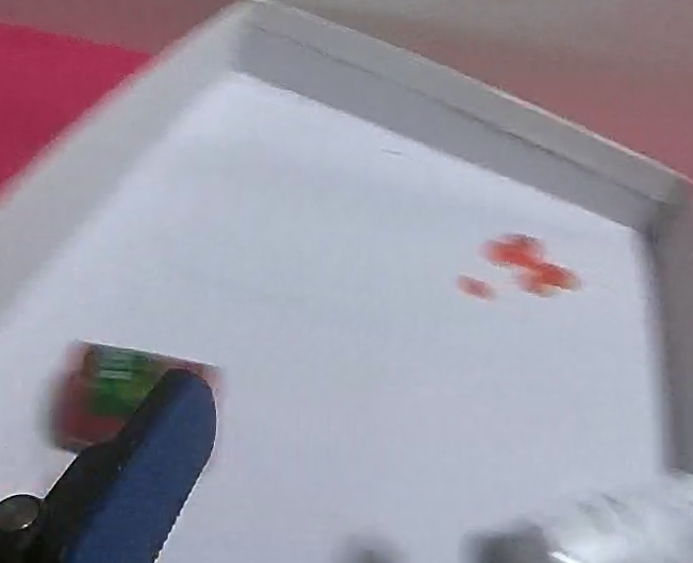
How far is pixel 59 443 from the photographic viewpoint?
17.5 cm

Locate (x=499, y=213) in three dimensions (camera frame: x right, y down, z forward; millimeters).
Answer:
(71, -32, 301)

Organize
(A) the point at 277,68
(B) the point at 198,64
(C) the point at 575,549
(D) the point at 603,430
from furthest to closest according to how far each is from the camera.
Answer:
(A) the point at 277,68, (B) the point at 198,64, (D) the point at 603,430, (C) the point at 575,549

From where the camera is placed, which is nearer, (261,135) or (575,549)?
(575,549)

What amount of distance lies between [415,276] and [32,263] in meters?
0.144

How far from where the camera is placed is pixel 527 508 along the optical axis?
19.7 cm

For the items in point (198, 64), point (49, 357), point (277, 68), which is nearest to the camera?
point (49, 357)

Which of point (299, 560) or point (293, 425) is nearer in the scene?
point (299, 560)

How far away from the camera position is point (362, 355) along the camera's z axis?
226 mm

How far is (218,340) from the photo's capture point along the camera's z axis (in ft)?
0.708

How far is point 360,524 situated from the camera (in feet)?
0.600

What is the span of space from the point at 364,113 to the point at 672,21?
17.5 centimetres

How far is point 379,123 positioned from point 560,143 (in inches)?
3.59

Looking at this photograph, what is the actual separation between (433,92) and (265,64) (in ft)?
0.284

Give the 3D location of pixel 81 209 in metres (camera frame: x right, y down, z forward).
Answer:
(-0.098, -0.024, 0.226)

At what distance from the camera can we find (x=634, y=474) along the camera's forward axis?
21.5 centimetres

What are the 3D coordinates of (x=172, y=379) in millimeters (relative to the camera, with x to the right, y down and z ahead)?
(-30, 17, 110)

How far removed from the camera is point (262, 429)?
0.197 m

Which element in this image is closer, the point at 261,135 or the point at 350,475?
the point at 350,475

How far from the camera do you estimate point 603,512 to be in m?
0.168

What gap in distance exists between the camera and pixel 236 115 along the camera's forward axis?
0.302 m

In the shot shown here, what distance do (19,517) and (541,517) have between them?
0.539 ft

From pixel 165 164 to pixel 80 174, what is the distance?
0.055m
